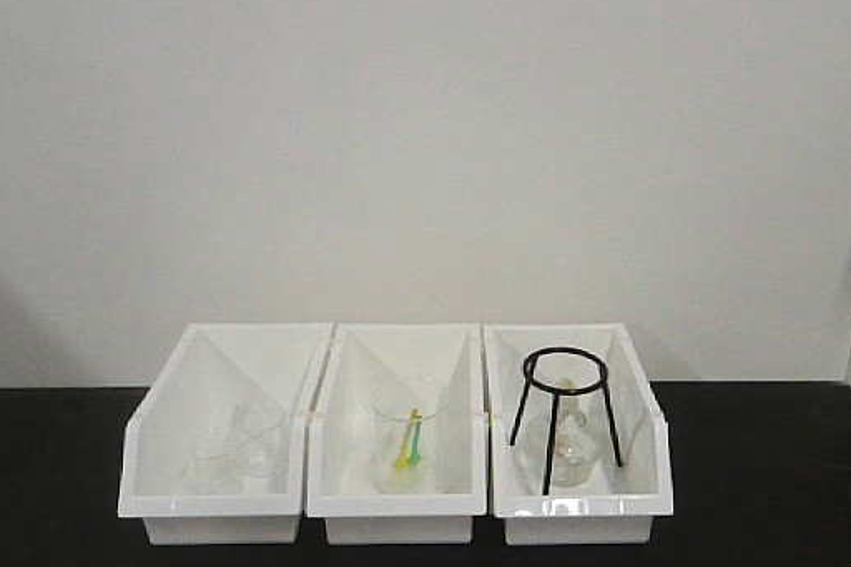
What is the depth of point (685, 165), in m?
0.880
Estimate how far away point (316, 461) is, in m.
0.716
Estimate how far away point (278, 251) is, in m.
0.916
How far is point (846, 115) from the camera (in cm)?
86.6
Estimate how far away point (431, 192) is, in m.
0.891
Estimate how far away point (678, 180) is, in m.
0.885
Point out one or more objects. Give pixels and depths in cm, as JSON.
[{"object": "yellow green plastic spoons", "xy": [411, 454], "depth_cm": 81.8}, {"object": "glass flask under tripod", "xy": [565, 453], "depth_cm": 82.0}, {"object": "glass beakers in left bin", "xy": [221, 453], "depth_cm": 85.3}, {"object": "black metal tripod stand", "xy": [531, 363], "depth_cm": 88.8}, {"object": "glass beaker in middle bin", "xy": [408, 446], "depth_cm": 83.3}]
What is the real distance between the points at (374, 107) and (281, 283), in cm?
23.0
